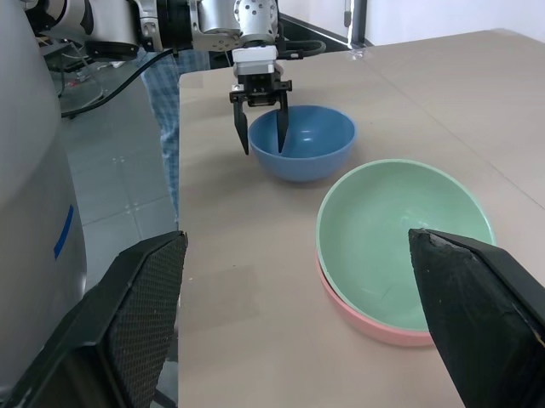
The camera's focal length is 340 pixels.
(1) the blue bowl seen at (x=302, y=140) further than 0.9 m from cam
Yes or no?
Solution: No
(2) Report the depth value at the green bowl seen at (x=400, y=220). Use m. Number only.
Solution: 0.293
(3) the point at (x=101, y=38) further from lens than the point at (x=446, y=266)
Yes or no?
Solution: Yes
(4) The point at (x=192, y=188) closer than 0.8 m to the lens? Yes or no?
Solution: Yes
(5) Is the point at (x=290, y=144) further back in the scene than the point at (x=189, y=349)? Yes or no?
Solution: Yes
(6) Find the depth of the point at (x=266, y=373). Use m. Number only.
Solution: 0.260
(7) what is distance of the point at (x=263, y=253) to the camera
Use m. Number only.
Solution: 0.345
